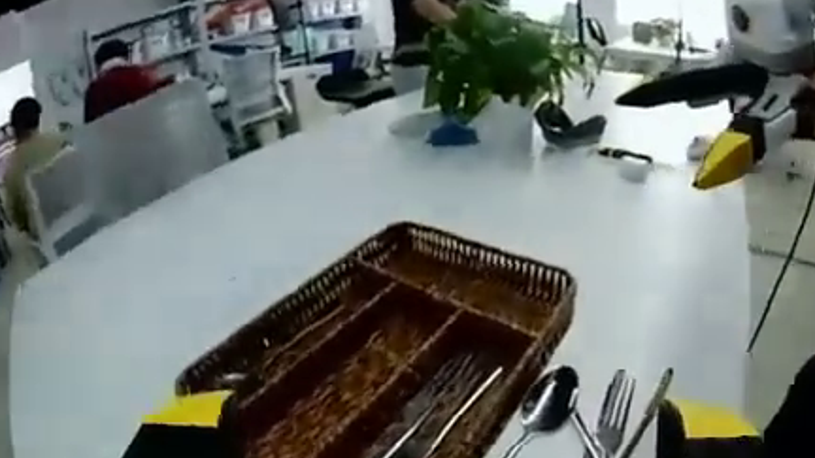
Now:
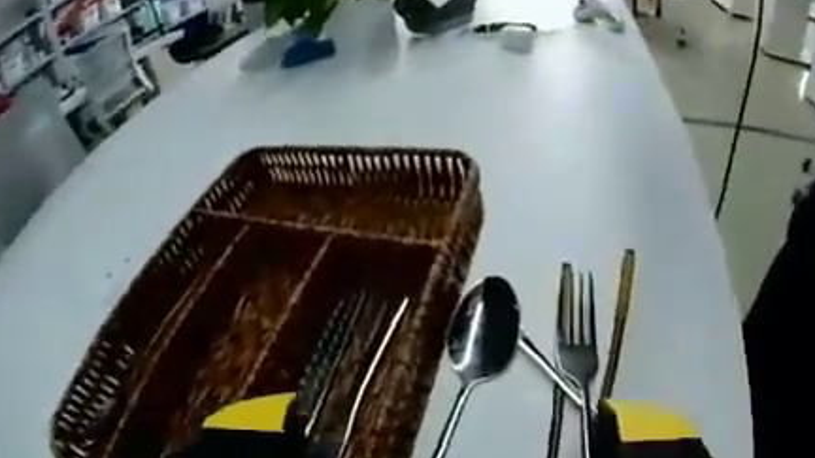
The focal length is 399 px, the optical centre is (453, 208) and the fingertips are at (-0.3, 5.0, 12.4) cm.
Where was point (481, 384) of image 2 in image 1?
[537, 436]
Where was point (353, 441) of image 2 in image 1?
[440, 448]
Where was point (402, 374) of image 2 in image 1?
[487, 415]
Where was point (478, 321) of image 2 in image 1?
[547, 394]
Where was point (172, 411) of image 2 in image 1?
[297, 397]
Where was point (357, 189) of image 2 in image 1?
[481, 276]
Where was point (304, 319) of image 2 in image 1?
[427, 362]
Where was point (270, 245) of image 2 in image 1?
[409, 302]
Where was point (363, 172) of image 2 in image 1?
[489, 266]
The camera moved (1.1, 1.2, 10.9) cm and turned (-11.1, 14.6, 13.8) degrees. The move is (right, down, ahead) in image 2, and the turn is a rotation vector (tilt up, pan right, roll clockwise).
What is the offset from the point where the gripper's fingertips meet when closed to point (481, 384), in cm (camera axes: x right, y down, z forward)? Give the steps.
Match in image 1: (537, 436)
Lens distortion: too large to triangulate
Depth ≈ 22.1 cm
Right of the camera ≈ 1.6 cm
Down from the camera ≈ 10.5 cm
Offset = (right, down, depth) − fingertips = (1.6, 10.5, 22.1) − (-0.3, 5.0, 12.4) = (1.9, 5.5, 9.7) cm
Would the fingertips close on that exact spot? no
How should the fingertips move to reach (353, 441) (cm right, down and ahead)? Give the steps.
Match in image 1: (440, 448)
Lens distortion: too large to triangulate
Depth ≈ 19.4 cm
Right of the camera ≈ -5.7 cm
Down from the camera ≈ 13.3 cm
Offset = (right, down, depth) − fingertips = (-5.7, 13.3, 19.4) − (-0.3, 5.0, 12.4) = (-5.4, 8.3, 7.0) cm
Would the fingertips close on that exact spot? no
